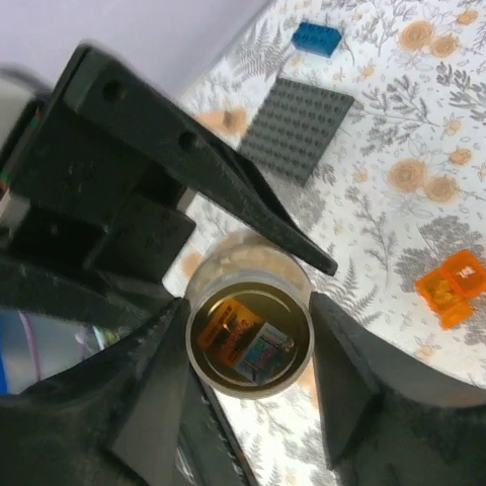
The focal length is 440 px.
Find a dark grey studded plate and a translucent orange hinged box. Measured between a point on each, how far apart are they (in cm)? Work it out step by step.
Dark grey studded plate: at (303, 110), depth ≈ 57.1 cm
Translucent orange hinged box: at (458, 280), depth ≈ 40.1 cm
Difference across the image ≈ 24.2 cm
Depth difference = 57.1 - 40.1 = 17.0 cm
Distance = √(difference across the image² + depth difference²) = √(24.2² + 17.0²) = 29.6 cm
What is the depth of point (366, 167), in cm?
51.0
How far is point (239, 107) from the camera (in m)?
0.650
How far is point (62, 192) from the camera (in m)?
0.168
